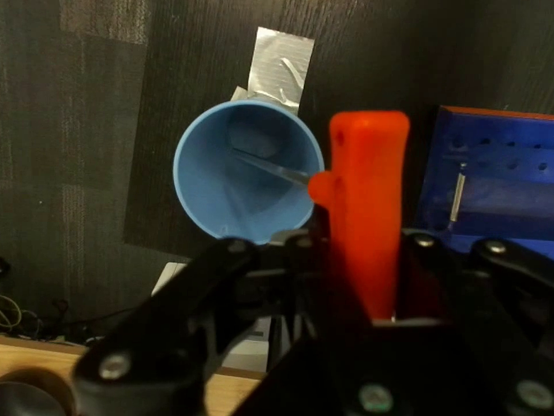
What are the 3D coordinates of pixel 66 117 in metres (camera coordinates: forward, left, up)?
(1.304, 0.651, 0.281)

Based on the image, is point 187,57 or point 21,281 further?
point 21,281

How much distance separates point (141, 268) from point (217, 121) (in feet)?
4.165

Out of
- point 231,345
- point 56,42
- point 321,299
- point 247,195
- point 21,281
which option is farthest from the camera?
point 21,281

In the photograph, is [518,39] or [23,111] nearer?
[518,39]

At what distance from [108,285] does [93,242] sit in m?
0.168

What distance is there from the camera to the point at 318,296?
9.2cm

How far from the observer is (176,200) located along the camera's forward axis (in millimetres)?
431

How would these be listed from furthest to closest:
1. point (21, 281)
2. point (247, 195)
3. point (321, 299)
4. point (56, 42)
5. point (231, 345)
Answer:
point (21, 281) > point (56, 42) > point (247, 195) > point (231, 345) > point (321, 299)

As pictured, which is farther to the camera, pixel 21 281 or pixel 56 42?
pixel 21 281

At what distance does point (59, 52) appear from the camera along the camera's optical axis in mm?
1243

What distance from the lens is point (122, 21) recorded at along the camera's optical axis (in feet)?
3.970

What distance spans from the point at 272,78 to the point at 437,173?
0.173 m

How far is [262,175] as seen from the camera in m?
0.376

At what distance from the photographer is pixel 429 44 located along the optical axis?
377 millimetres

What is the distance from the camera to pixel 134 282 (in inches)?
58.74

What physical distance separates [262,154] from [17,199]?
131.7 cm

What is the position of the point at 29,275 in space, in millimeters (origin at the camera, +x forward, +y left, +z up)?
(1491, 876, -240)

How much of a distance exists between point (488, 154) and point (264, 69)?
0.206m

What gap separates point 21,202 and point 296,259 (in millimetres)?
1543

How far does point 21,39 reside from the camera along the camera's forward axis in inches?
48.69

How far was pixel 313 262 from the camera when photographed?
0.114 m

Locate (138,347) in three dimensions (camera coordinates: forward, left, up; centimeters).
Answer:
(7.9, 2.6, -2.6)
